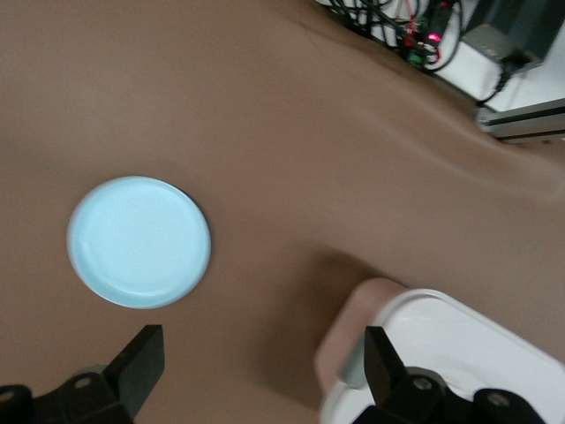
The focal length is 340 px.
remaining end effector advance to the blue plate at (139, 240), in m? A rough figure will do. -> 0.32 meters from the fingertips.
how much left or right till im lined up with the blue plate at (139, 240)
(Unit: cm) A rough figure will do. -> Should be 20 centimeters to the left.
